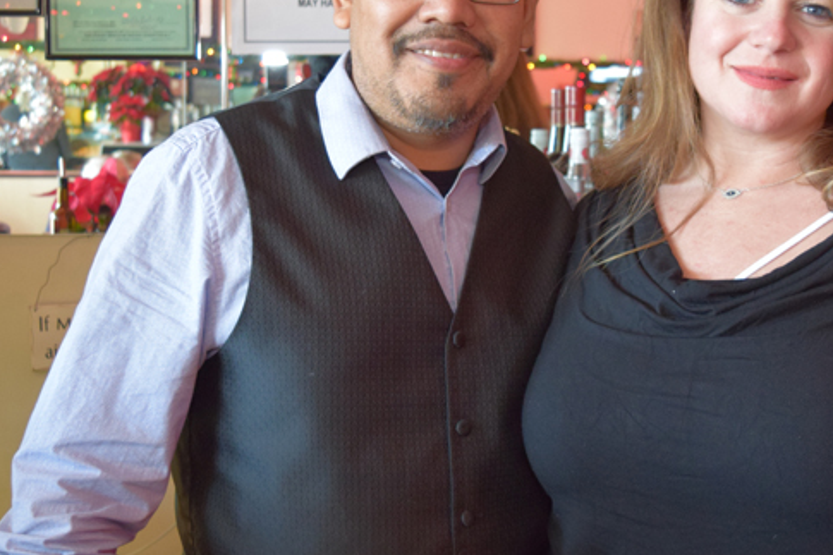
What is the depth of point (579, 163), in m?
1.959
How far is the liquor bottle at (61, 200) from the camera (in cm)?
199.4
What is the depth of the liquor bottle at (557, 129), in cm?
232.6
